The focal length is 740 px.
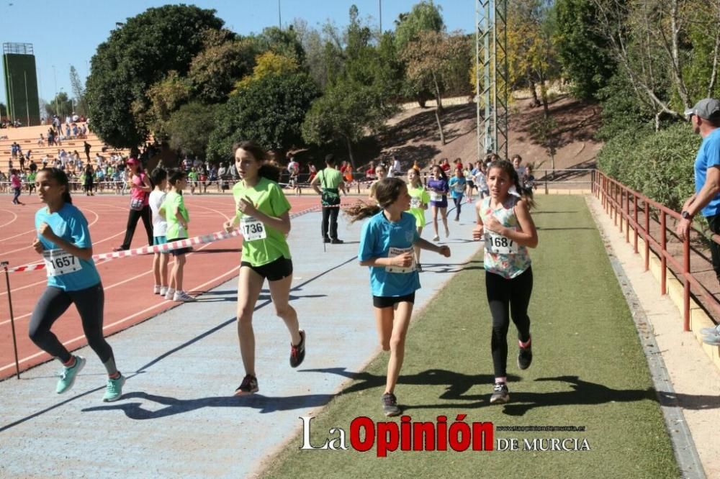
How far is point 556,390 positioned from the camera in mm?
5914

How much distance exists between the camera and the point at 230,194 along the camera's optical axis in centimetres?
4103

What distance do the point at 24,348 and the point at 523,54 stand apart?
4277 centimetres

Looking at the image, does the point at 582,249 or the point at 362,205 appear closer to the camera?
the point at 362,205

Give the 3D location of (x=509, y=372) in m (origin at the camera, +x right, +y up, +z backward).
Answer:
(1.30, -1.16, -6.42)

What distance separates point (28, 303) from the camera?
10.9m

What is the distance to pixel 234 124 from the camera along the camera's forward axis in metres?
49.4

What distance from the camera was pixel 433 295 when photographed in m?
10.1

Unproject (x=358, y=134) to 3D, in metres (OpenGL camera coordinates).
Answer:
(-0.07, 7.16, -50.09)

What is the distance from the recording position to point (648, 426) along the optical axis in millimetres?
5082

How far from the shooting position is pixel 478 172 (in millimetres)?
21844

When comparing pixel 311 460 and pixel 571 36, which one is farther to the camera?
pixel 571 36

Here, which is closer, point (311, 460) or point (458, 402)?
point (311, 460)

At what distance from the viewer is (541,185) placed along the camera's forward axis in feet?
123

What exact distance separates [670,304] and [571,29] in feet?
128

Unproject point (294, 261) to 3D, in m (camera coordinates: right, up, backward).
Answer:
(-1.24, -0.42, -14.02)

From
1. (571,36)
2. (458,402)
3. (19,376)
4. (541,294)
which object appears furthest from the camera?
(571,36)

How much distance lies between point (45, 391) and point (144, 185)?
9.19 meters

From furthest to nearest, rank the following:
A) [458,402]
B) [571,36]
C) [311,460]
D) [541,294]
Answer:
[571,36]
[541,294]
[458,402]
[311,460]

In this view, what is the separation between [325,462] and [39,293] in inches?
335

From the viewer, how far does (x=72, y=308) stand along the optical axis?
33.1 ft

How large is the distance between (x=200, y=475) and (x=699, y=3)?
56.8 ft

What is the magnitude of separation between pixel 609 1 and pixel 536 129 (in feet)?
82.7
